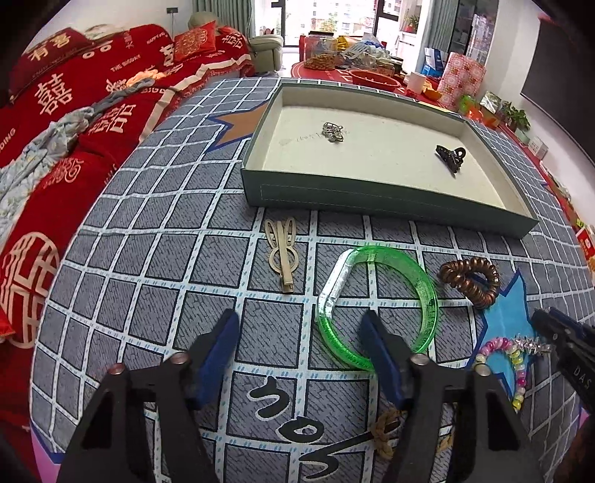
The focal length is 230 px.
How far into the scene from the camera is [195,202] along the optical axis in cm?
17.1

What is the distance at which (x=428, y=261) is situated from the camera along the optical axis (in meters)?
0.15

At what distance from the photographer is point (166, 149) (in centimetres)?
22.0

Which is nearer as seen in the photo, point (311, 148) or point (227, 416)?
point (227, 416)

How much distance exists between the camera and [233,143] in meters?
0.22

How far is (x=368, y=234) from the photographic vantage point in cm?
15.9

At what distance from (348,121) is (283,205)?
0.17 metres

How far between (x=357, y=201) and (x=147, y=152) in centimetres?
25.3

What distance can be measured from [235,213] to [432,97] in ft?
3.53

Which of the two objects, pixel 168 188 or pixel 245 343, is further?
pixel 168 188

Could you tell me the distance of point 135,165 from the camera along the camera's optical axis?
206 mm

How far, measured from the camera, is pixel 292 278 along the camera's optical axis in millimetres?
130

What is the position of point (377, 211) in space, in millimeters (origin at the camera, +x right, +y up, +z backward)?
(58, 32, -163)

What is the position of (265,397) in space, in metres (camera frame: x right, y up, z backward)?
(-0.018, -0.074, -0.102)

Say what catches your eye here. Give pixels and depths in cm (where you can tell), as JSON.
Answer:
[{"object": "beige hair clip", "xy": [282, 256], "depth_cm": 14.2}, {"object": "green bangle", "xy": [375, 308]}, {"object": "green tray", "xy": [390, 202], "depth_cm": 15.4}]

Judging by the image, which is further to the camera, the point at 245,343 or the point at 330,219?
the point at 330,219

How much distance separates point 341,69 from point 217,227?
1192mm

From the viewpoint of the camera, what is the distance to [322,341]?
0.392ft
